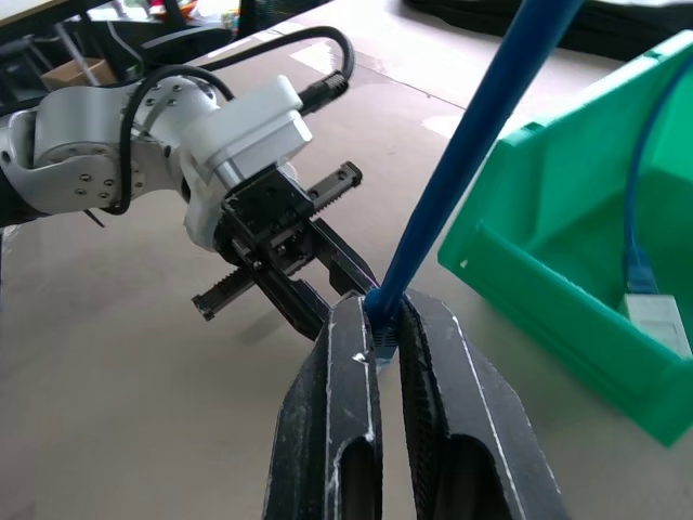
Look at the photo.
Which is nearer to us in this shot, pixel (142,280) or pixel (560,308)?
Pixel (560,308).
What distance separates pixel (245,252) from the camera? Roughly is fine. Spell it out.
One hundred ninety-nine millimetres.
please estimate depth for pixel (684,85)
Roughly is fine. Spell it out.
Two hundred twenty-three millimetres.
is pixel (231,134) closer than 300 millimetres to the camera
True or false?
True.
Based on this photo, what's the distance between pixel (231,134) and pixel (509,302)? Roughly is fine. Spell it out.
One hundred forty-three millimetres.
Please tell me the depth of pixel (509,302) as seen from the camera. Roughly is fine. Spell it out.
One hundred ninety-three millimetres.
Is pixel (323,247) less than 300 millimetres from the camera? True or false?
True.
